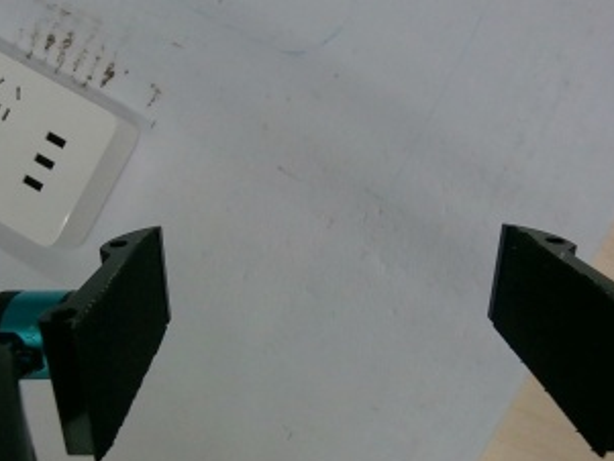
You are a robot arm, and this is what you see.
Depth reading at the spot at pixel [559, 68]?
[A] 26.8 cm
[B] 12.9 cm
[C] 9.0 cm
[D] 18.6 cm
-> A
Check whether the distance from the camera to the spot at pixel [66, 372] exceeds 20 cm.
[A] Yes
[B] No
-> B
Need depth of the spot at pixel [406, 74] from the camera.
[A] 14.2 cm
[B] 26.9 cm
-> B
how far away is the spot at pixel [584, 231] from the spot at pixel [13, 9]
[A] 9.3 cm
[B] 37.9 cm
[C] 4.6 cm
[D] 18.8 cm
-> B
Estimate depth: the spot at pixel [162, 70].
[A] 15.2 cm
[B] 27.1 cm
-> B
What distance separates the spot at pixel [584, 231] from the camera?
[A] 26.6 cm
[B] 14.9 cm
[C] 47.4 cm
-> A
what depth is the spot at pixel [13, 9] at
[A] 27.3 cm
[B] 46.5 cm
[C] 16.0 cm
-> A
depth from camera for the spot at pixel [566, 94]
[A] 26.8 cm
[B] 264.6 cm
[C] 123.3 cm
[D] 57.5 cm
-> A
